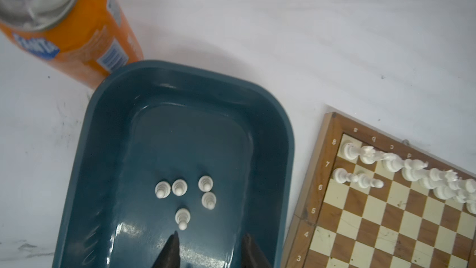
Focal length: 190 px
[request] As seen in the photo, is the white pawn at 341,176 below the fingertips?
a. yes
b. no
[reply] b
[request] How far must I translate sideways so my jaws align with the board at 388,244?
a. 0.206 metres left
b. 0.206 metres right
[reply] b
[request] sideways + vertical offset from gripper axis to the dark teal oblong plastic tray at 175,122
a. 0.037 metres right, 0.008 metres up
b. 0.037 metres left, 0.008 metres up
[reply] b
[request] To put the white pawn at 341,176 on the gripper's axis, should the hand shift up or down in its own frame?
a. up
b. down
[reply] b
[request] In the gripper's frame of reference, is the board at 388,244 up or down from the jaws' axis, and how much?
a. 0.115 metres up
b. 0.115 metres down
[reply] b
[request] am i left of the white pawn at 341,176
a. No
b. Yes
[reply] b
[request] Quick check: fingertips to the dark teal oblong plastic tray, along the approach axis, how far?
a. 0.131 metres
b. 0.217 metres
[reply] a
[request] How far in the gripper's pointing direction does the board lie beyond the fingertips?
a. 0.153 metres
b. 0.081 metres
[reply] b
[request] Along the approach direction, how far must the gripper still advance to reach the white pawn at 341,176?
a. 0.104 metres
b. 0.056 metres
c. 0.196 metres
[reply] a
